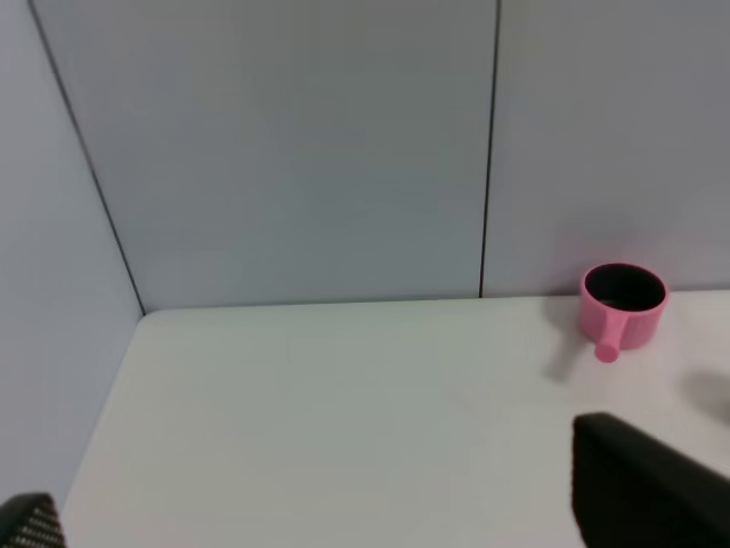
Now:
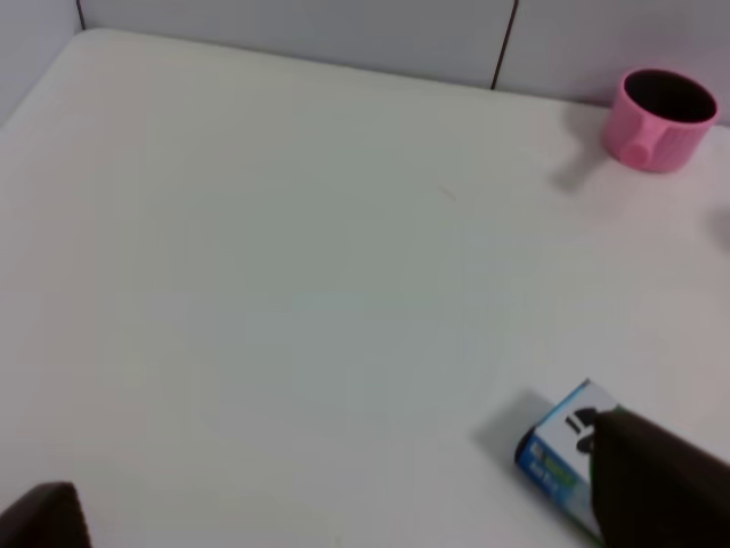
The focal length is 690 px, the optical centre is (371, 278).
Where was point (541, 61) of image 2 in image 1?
[513, 270]
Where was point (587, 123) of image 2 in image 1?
[563, 313]
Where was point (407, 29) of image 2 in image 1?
[400, 265]
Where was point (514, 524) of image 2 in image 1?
out of view
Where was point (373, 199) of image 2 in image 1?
[399, 423]
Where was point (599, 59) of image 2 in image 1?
[561, 261]
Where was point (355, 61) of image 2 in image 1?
[362, 293]
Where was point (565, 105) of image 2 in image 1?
[541, 300]
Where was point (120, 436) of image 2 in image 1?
out of view
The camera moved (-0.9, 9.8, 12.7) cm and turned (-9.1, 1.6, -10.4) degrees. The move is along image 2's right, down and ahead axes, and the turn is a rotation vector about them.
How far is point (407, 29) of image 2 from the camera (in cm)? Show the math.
Same point in image 1: (400, 265)
Lens distortion: small
With the camera's turn undone = (400, 265) rotated by (9.1, -1.6, 10.4) degrees = (393, 159)
Disparity in y = 159 - 29 = 130 px
Pixels from centre = 159 - 278 = -119 px
Depth = (focal length * move down - pixels from centre * move ahead) / disparity = (690 * 9.8 - (-119) * 12.7) / 130 = (6762 - (-1511.3)) / 130 = 8273.3 / 130 = 63.6 cm
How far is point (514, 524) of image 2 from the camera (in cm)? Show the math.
Same point in image 1: out of view, so can't triangulate
Depth ~ 38.2 cm
